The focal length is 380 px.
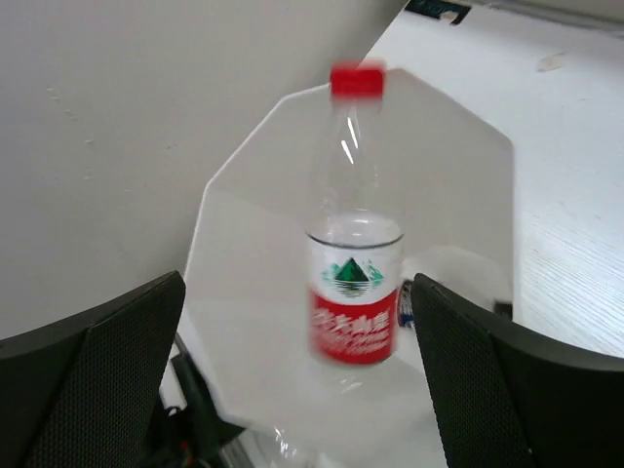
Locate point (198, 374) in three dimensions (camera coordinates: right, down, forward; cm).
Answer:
(-11.2, 13.3, 37.4)

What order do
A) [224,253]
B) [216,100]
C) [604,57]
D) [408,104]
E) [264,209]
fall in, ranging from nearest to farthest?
1. [408,104]
2. [224,253]
3. [264,209]
4. [604,57]
5. [216,100]

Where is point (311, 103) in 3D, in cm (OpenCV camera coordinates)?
(-0.1, -9.5, 26.7)

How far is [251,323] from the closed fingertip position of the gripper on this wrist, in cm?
15.5

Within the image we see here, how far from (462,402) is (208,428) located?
0.32 metres

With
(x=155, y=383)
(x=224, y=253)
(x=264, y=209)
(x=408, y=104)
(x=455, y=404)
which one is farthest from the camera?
(x=264, y=209)

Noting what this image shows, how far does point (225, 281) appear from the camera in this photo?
11.00 inches

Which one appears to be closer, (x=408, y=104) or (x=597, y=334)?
(x=408, y=104)

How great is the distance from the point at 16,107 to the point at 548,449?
1.781ft

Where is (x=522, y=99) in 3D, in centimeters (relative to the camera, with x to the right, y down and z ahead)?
(26.4, -17.6, 47.5)

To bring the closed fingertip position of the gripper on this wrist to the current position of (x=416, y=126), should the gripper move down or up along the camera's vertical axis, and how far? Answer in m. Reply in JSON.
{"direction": "up", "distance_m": 0.091}

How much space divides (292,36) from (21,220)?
0.46 metres

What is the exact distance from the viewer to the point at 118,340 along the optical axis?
0.10 metres

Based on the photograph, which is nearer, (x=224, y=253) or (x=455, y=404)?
(x=455, y=404)

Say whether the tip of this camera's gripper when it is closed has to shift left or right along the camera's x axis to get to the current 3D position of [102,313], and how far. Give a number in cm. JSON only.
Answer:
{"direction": "left", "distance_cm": 5.0}

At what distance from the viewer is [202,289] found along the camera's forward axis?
264mm

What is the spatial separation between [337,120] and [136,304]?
0.20 meters

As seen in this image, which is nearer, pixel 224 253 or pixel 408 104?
pixel 408 104

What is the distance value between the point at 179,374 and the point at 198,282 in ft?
0.51

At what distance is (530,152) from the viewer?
45.1cm

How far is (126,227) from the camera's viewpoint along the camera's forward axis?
1.952ft

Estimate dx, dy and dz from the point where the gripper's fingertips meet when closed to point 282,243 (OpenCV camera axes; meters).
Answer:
(-0.019, -0.014, 0.173)

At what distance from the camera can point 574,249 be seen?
39.8 cm

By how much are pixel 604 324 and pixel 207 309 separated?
1.222ft

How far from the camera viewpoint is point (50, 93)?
430mm

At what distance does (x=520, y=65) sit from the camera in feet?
1.61

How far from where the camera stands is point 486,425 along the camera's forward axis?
0.282ft
